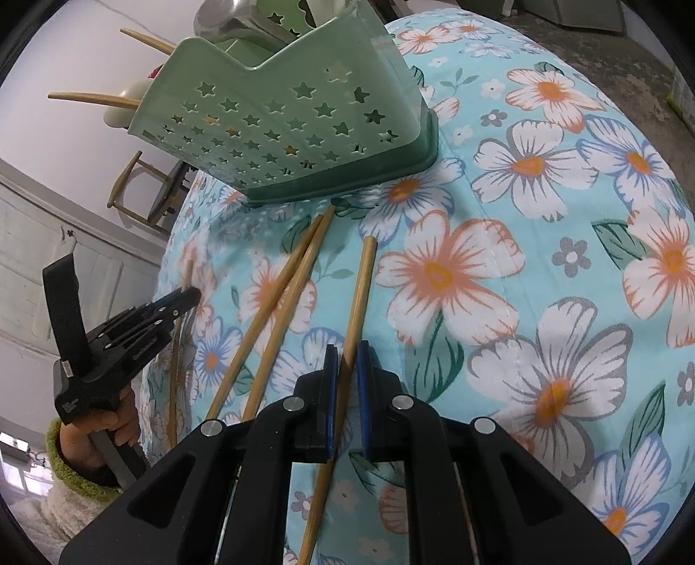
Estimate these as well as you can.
Prompt: Determine whether point [242, 124] is positioned at a distance of less than 300 mm from the camera.
[A] Yes
[B] No
Response: A

Prompt: hey which is further back, point [209, 287] or point [390, 455]
[A] point [390, 455]
[B] point [209, 287]
Response: B

Prompt: Where along the depth axis is point [464, 149], counting from the camera?
[A] 124 mm
[B] 308 mm
[C] 196 mm
[D] 79 mm
Response: A

Prompt: Let me know the depth of point [418, 74].
[A] 79 mm
[B] 156 mm
Response: B

Prompt: please estimate depth for point [163, 201]
[A] 1045 mm
[B] 2252 mm
Response: A

Prompt: What's the distance from my viewpoint to point [386, 334]?
[A] 117 mm
[B] 53 mm
[C] 79 mm
Response: A

Prompt: How much distance lies between point [242, 124] and point [209, 287], point to point?
[A] 93 mm
[B] 144 mm
Response: B

Prompt: Measure point [464, 149] to point [163, 201], straight line.
[A] 538 mm
[B] 858 mm
[C] 1368 mm
Response: C

